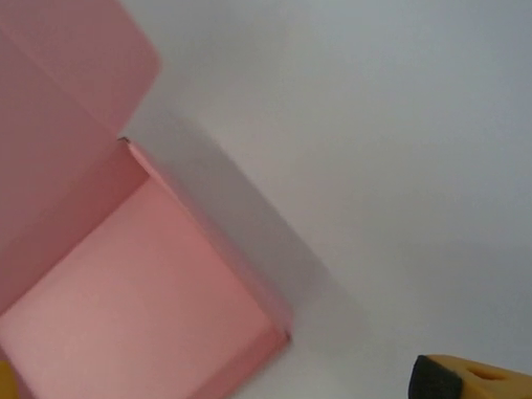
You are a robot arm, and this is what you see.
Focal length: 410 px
### The tray @ (128, 331): nearer than 0.07m to the end effector's fingertips?
no

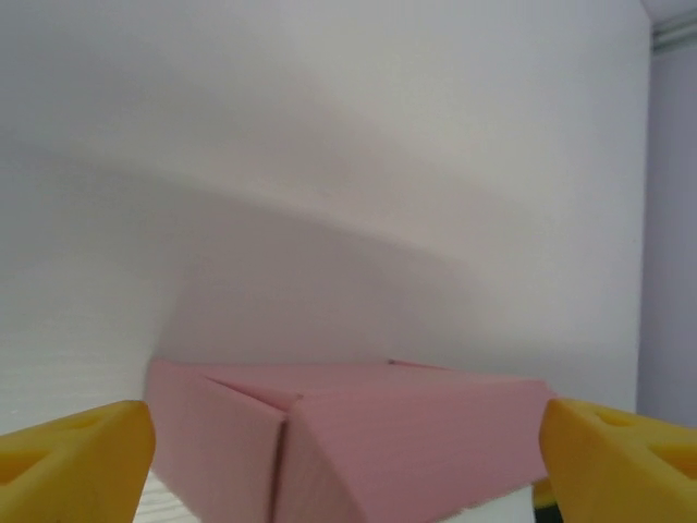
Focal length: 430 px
### The folded box @ (414, 437): nearer than 0.07m to the end effector's fingertips?
yes

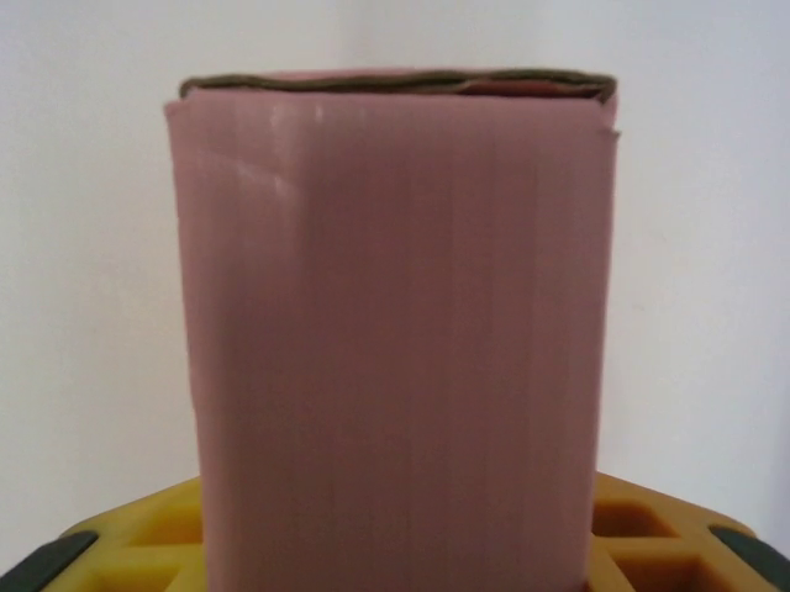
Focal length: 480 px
### The paper box @ (395, 333): nearer than 0.09m to the end effector's fingertips?
yes

